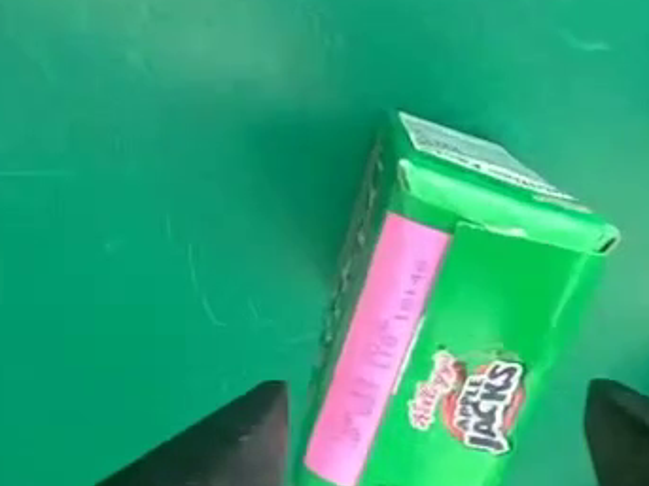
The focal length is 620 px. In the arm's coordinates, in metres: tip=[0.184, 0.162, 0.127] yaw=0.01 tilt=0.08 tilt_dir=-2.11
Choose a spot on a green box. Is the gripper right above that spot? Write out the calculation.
Green box: at (475, 248)
Going straight down, the gripper lands at: (450, 400)
Offset right in the image ≈ 0.003 m
Offset up in the image ≈ 0.029 m
Image right, in the arm's axes = (cos(yaw), sin(yaw)) = (cos(0.01), sin(0.01)) = (1.000, 0.010)
Image up, in the arm's axes = (-sin(yaw), cos(yaw)) = (-0.010, 1.000)
Move = offset right × image right + offset up × image up = 0.003 × (1.000, 0.010) + 0.029 × (-0.010, 1.000) = (0.003, 0.029) m
Target = tip + move = (0.184, 0.162) + (0.003, 0.029) = (0.187, 0.191) m
Distance to move = √(0.003² + 0.029²) = 0.029 m
Lined up (within 0.02 m)? 0.029 ≥ 0.02, so no
